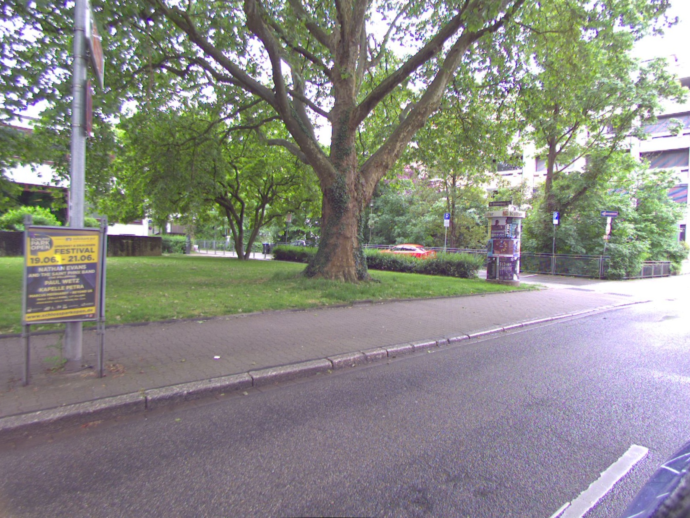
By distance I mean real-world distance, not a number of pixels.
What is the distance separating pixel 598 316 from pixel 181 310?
9568 millimetres

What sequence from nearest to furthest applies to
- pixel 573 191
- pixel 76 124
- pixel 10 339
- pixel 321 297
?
pixel 76 124 < pixel 10 339 < pixel 321 297 < pixel 573 191

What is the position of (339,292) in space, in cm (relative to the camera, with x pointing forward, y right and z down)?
(1043, -14, 77)

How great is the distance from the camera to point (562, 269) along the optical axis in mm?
28678

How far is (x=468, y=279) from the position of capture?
17192 millimetres

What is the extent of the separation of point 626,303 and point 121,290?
14.3 m

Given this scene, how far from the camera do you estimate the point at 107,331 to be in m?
6.26

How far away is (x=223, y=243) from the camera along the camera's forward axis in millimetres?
49498

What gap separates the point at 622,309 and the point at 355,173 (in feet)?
26.7

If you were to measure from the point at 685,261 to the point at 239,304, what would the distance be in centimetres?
3735

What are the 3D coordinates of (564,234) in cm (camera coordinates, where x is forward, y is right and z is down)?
(2443, 1225, -135)

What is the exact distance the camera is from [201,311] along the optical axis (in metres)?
7.77

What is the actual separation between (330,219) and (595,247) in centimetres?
1942

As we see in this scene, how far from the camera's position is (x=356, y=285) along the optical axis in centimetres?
1164

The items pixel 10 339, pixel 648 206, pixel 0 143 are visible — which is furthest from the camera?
pixel 648 206

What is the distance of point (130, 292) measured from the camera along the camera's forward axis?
935cm

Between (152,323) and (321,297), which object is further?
(321,297)

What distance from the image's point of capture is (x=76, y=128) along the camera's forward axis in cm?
446

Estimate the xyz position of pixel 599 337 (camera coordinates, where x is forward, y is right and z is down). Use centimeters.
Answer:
(799, 463, 138)

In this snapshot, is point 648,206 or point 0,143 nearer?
point 0,143

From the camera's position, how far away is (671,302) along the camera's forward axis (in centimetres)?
1434

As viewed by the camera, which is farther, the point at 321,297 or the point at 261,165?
the point at 261,165

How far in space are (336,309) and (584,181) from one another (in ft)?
71.6
